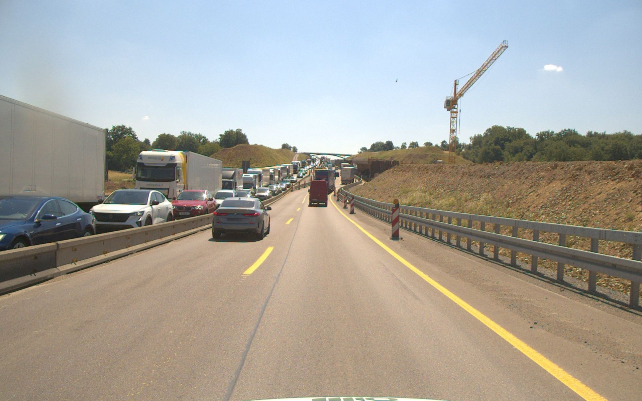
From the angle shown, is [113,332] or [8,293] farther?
[8,293]

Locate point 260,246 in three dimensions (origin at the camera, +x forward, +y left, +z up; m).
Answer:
(16.48, 1.99, -1.44)

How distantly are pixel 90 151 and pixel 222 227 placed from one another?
691cm

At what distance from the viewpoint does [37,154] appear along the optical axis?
16609 millimetres

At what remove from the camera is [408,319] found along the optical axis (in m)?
6.93

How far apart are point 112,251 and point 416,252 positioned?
8364 mm

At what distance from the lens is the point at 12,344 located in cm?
546

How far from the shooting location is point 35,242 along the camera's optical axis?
33.6ft

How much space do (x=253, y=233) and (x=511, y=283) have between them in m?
9.35

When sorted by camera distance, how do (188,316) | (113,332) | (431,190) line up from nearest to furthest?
(113,332)
(188,316)
(431,190)

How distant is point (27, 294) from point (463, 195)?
37.7 meters

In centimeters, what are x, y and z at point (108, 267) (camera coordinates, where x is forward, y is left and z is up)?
(1123, 453, -140)

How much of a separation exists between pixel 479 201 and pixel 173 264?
29169 mm

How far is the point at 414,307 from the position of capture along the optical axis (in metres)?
7.80

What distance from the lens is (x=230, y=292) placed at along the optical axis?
8.70 m

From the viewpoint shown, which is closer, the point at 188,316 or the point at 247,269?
the point at 188,316

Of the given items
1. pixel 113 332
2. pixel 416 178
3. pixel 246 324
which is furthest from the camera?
pixel 416 178

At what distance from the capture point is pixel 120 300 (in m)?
7.93

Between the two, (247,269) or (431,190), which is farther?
(431,190)

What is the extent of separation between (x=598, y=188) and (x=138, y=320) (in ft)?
77.5

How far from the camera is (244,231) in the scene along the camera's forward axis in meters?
17.5

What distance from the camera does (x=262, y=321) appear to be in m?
6.61

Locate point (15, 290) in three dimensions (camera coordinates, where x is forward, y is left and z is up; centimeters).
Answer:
(834, 481, -138)
